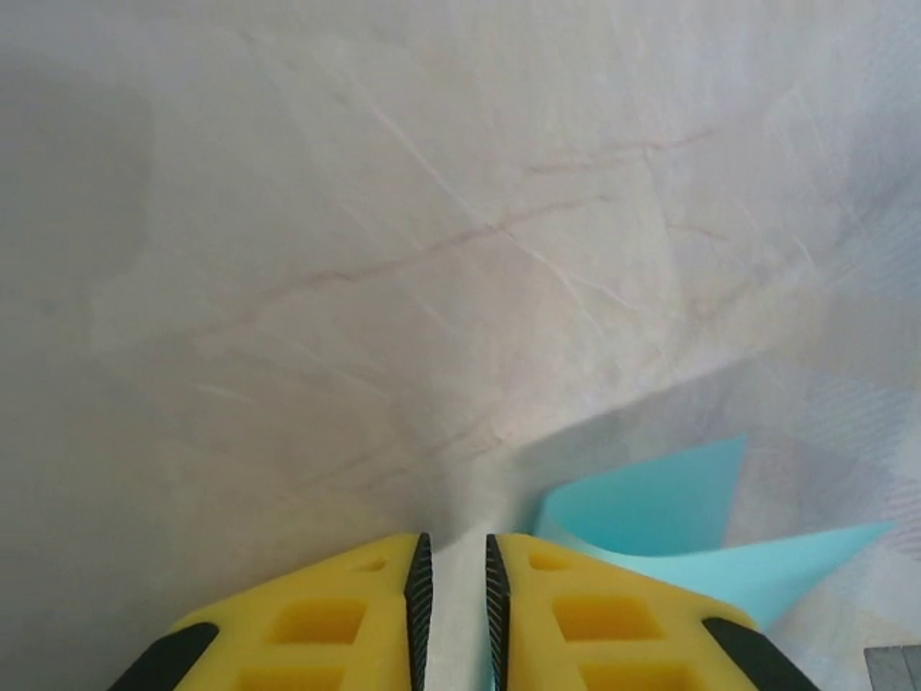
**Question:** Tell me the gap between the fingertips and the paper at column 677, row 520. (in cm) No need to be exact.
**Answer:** 8 centimeters.

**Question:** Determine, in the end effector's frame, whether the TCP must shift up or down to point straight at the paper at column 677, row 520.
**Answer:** Down.

